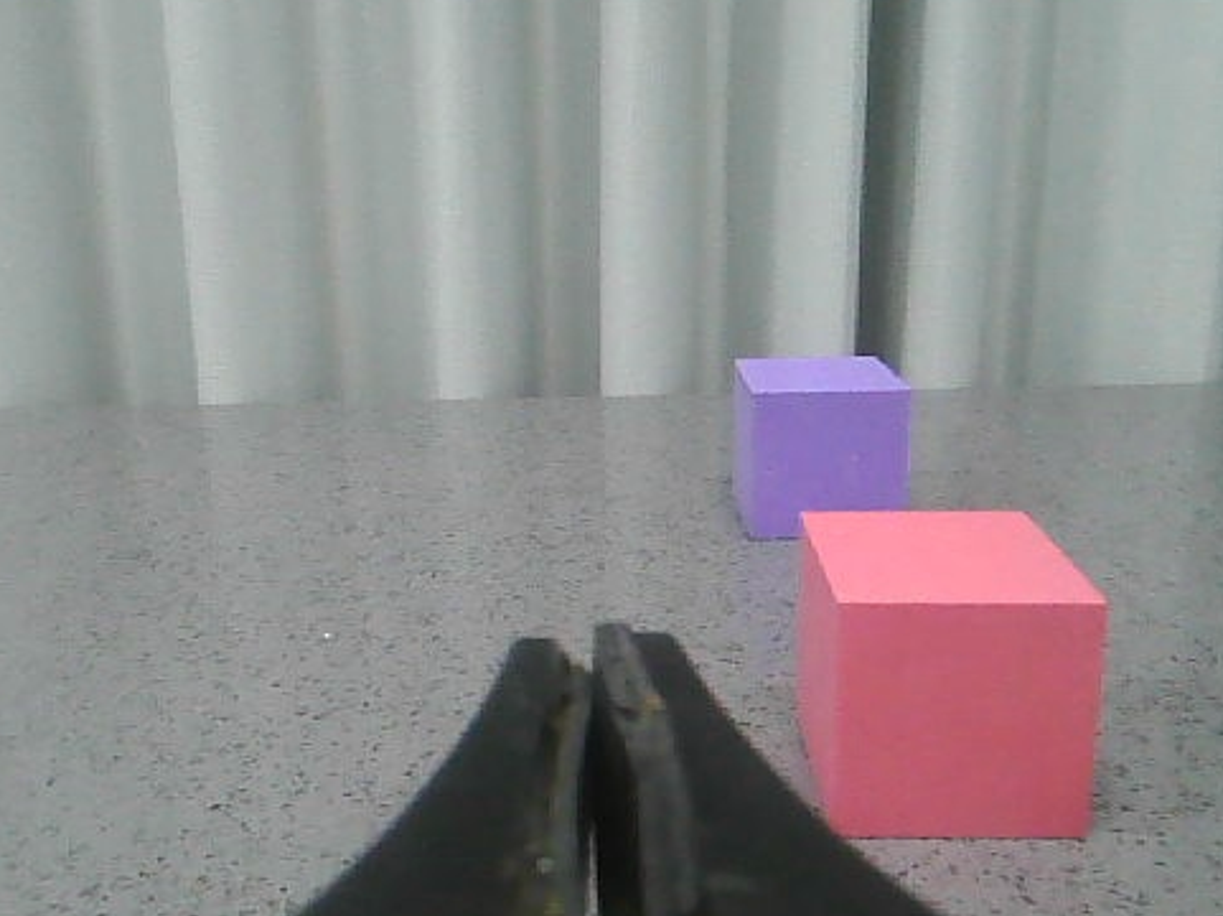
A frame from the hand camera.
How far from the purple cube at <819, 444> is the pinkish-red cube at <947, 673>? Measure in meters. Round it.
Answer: 0.20 m
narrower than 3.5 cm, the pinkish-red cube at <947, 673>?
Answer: nope
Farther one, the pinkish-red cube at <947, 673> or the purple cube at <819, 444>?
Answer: the purple cube
